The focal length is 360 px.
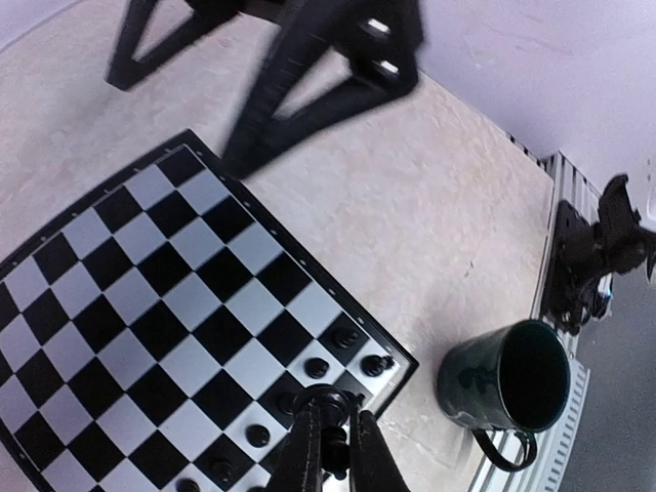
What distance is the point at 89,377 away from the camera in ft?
0.645

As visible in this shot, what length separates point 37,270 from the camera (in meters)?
0.208

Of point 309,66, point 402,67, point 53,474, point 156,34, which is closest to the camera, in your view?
point 309,66

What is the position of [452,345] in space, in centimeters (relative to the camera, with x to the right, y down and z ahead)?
(11.3, 9.1, 31.2)

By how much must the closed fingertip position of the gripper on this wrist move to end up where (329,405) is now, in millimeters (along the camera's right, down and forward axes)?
(-1, 2, 18)

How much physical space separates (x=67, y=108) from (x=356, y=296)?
0.338 metres

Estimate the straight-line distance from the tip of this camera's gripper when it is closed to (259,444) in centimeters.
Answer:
15.4

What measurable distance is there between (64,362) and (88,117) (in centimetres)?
22.9

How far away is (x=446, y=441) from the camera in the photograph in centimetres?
27.4

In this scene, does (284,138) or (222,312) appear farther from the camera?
(222,312)

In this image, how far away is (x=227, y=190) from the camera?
0.929 feet

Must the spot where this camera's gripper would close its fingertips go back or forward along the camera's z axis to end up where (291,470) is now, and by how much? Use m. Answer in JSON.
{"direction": "back", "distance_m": 0.030}

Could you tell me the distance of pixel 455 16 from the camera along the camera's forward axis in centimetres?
44.5

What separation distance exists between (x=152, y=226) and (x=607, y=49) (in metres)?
0.597

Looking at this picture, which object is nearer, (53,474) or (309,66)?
(309,66)

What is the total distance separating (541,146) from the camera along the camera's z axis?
532mm

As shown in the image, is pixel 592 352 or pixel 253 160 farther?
pixel 592 352

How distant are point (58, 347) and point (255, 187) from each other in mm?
208

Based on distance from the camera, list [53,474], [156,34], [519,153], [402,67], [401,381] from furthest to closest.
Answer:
1. [519,153]
2. [156,34]
3. [401,381]
4. [53,474]
5. [402,67]

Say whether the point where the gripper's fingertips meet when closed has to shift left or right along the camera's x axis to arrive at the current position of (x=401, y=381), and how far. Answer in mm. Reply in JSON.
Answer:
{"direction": "right", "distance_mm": 55}

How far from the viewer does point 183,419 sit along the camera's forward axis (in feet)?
0.682

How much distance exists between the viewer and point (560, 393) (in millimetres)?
237

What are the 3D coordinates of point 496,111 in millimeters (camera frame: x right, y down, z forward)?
(279, -225, 532)

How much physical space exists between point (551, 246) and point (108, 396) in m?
0.500

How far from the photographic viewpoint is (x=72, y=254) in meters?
0.222

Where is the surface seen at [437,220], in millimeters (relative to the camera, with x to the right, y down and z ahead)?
(111, -26, 363)
